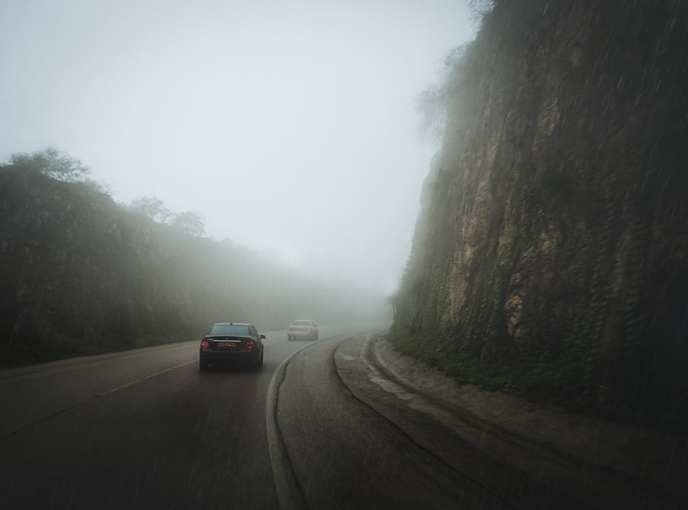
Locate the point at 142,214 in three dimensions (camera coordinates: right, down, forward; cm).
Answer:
(-1871, -377, 3472)

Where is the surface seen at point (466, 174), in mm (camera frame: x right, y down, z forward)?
(5308, -3479, 16141)

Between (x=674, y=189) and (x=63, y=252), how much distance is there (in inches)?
984

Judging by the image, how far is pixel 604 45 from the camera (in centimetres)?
893

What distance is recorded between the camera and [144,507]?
10.6ft

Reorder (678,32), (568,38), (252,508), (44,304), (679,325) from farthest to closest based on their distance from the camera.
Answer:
1. (44,304)
2. (568,38)
3. (678,32)
4. (679,325)
5. (252,508)

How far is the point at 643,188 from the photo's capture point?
7.25 meters

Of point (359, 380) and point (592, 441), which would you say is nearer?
point (592, 441)

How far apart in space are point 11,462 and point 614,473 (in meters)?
6.83

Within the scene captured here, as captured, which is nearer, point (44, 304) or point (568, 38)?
point (568, 38)

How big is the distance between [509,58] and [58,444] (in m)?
15.9

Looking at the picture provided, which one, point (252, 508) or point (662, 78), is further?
point (662, 78)

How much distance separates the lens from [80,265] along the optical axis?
2092 centimetres

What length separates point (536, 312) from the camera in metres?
8.63

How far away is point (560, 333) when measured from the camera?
785 cm

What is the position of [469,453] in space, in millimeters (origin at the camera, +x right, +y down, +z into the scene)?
(1643, 2593, 4887)

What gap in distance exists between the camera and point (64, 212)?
831 inches

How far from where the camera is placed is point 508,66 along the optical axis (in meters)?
13.4

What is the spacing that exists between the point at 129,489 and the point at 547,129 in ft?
37.9

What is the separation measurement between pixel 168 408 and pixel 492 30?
17.3 m

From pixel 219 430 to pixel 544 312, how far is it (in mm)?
7133

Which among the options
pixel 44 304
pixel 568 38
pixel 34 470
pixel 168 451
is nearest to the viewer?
pixel 34 470

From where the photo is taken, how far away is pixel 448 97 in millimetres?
19844
